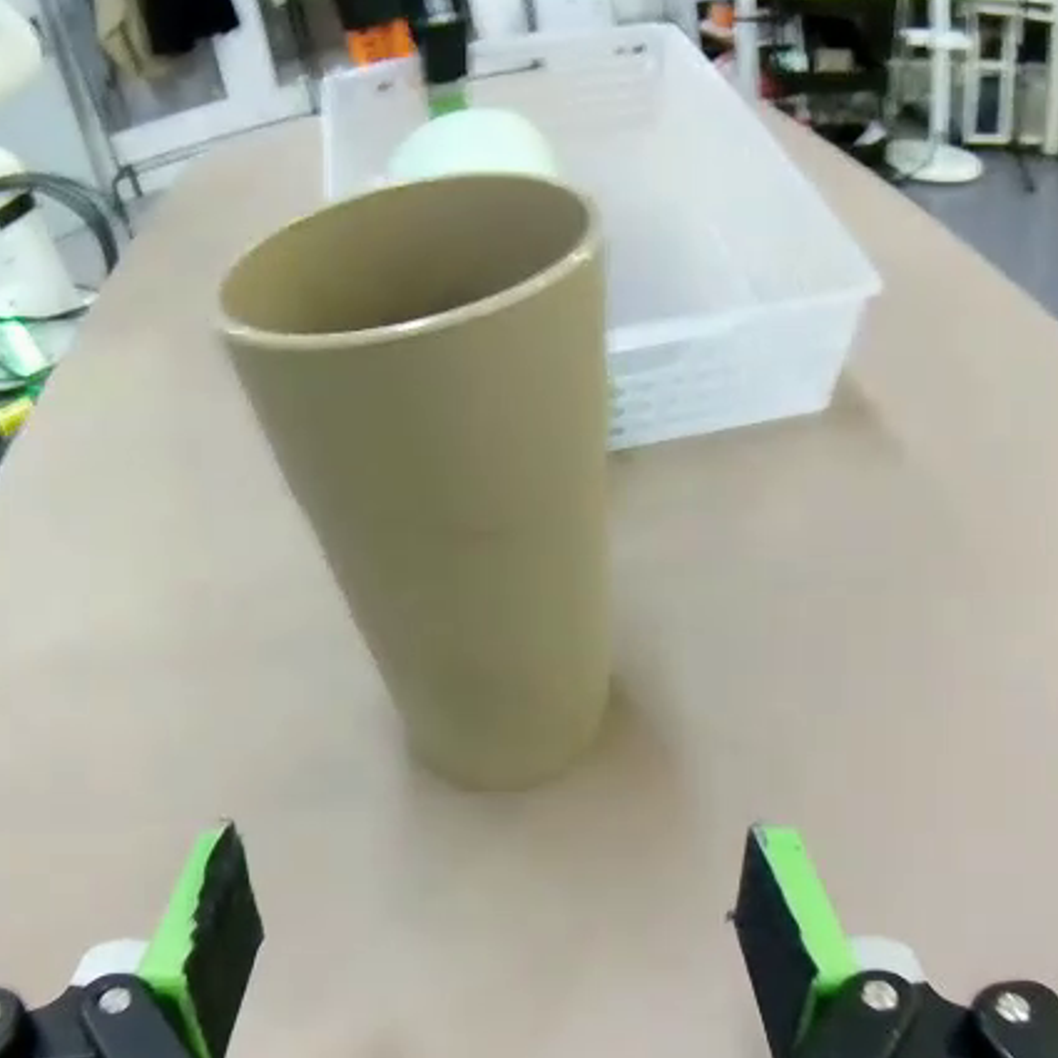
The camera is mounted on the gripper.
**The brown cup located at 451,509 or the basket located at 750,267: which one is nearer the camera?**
brown cup

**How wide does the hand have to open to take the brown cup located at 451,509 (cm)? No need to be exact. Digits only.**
7

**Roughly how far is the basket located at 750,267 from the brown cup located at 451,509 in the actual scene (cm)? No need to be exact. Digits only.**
32

